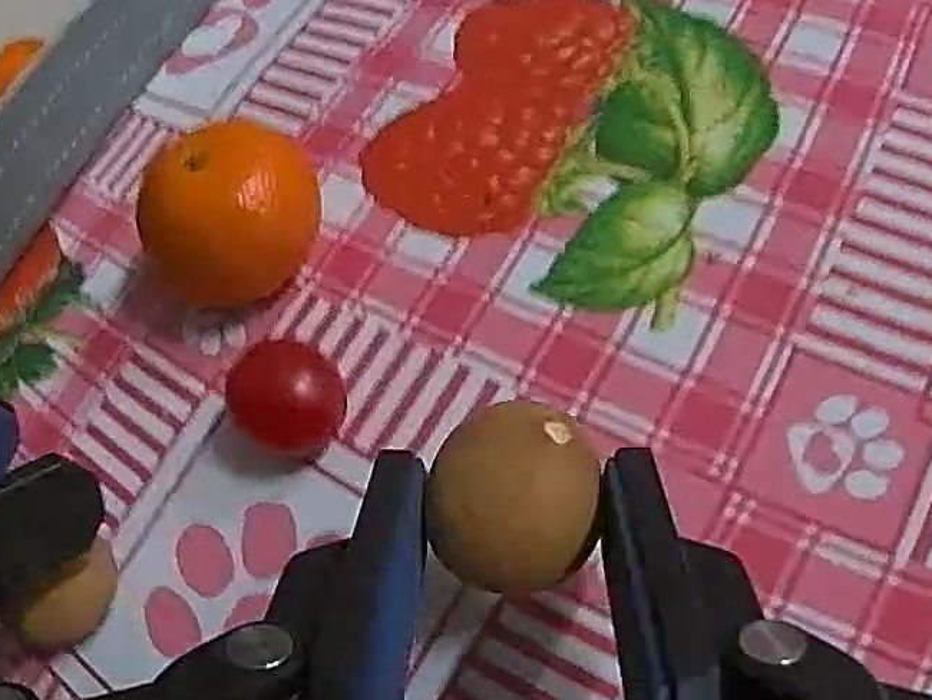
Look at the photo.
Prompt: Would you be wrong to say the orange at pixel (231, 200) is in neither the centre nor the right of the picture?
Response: no

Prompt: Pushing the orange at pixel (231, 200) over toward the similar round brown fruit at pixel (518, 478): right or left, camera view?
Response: right

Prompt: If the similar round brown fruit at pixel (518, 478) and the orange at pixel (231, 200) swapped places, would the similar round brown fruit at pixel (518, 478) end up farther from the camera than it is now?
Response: yes

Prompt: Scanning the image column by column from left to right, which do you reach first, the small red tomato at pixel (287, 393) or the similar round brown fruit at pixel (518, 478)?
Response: the small red tomato

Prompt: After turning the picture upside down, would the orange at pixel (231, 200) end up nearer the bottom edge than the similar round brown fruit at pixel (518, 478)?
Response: yes

